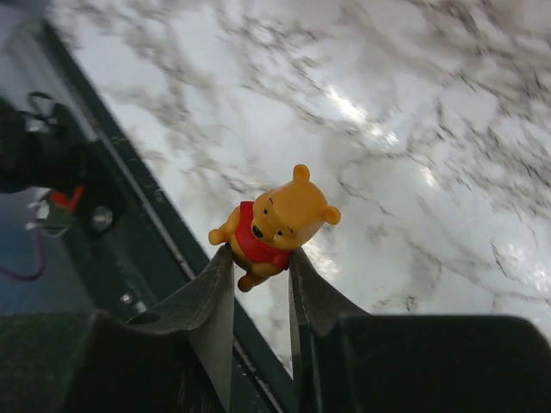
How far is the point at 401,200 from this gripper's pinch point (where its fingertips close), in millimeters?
164

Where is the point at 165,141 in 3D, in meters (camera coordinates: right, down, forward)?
(-0.127, -0.076, 0.382)

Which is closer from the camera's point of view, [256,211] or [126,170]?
[256,211]

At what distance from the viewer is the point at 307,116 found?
312mm

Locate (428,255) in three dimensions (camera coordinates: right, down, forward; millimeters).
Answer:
(117, 36, 261)

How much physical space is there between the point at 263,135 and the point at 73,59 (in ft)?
1.09

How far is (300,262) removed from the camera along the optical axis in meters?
0.12

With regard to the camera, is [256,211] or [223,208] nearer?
[256,211]

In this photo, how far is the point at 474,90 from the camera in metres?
0.26

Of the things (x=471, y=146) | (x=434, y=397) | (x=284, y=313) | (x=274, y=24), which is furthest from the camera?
(x=274, y=24)

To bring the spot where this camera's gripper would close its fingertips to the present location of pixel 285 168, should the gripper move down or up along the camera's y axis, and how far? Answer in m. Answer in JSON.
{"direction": "up", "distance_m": 0.057}

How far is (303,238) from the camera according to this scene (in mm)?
116

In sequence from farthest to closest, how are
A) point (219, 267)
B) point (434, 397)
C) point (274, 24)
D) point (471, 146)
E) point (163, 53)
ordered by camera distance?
point (163, 53) → point (274, 24) → point (471, 146) → point (219, 267) → point (434, 397)

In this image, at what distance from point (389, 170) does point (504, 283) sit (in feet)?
0.38

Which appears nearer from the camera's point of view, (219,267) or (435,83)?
(219,267)

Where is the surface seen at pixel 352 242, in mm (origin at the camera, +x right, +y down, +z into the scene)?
(63, 29, 286)

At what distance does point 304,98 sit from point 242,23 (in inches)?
4.57

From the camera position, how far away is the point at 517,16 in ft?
0.82

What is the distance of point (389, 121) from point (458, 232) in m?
0.10

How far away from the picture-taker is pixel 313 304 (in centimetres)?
8.2

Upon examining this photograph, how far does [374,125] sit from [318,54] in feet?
0.29

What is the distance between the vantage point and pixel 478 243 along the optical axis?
24.7 cm

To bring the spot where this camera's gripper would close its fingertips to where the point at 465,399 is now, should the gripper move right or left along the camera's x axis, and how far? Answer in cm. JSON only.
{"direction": "right", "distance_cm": 2.2}

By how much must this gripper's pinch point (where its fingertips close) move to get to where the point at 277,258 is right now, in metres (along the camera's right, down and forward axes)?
(0.006, -0.001, -0.023)

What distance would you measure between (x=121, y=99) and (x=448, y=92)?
1.205 ft

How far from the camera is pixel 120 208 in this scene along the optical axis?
1.313 feet

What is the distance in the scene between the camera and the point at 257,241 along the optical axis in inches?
4.87
